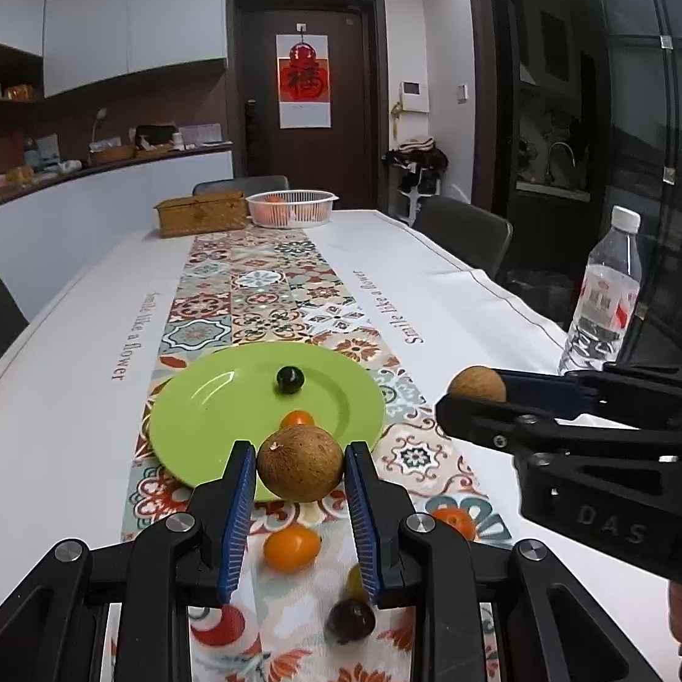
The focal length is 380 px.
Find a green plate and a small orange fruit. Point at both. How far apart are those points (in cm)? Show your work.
Green plate: pixel (223, 400), depth: about 37.4 cm
Small orange fruit: pixel (291, 550), depth: about 21.5 cm
Gap across the image: about 10.5 cm
Depth gap = 37.4 - 21.5 = 15.9 cm
Distance = sqrt(gap across the image^2 + depth gap^2) = sqrt(10.5^2 + 15.9^2) = 19.1 cm
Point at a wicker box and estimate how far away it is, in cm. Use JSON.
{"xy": [212, 211], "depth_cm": 98.7}
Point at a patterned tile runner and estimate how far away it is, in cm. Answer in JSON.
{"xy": [267, 669], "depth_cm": 16.5}
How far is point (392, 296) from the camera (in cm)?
59.1
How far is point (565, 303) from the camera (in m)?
1.94
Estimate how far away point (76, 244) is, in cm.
164.8
